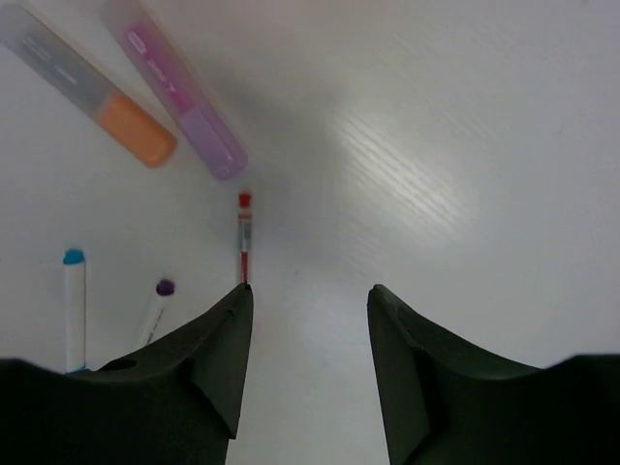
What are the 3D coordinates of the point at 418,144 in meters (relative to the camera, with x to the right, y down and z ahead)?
(0.065, -0.060, 0.245)

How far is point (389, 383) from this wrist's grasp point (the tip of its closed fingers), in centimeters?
5.0

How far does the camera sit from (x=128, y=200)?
25.4 centimetres

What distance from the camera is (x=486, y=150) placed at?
246 mm

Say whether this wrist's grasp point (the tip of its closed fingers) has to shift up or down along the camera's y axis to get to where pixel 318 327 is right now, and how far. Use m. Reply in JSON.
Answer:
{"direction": "down", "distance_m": 0.045}

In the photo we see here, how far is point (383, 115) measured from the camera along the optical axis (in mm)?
240

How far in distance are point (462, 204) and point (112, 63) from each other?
0.786 ft

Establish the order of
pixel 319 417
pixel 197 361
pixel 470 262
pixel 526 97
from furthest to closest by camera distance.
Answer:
pixel 319 417, pixel 470 262, pixel 526 97, pixel 197 361

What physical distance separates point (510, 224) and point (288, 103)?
0.17 meters

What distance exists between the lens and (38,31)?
0.730 feet

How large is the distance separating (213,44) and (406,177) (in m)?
0.14

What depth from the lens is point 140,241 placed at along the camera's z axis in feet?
0.86

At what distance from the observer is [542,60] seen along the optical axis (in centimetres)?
23.1

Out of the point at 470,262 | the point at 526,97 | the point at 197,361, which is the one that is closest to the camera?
the point at 197,361

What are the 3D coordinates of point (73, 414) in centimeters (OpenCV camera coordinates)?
(-2.8, 2.0, 4.3)

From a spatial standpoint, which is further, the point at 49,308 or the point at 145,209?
the point at 49,308

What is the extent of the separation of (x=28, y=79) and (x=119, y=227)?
10.3 cm

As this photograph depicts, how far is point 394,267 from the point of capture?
0.27 m

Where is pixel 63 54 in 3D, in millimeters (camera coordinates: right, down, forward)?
(-150, -108, 223)

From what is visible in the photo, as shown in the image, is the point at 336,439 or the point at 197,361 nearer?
the point at 197,361

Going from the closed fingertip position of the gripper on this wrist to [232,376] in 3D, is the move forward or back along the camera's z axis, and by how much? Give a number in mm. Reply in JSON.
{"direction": "back", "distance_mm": 38}

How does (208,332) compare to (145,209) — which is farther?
(145,209)

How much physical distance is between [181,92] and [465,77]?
17.3 cm

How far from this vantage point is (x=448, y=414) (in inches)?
2.45

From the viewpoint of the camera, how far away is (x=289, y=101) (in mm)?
237

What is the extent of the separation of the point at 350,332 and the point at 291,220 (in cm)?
9.6

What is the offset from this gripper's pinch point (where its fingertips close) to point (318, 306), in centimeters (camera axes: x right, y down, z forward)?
(0.4, 2.9, 12.8)
